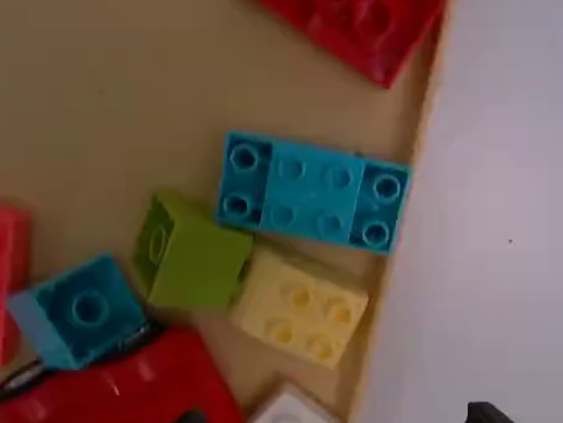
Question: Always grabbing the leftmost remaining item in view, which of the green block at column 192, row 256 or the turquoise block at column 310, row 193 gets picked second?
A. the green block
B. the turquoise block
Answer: B

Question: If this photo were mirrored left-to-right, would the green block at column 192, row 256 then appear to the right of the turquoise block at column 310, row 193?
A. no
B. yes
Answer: B

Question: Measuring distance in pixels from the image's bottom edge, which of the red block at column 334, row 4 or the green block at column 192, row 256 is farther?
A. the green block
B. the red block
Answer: B

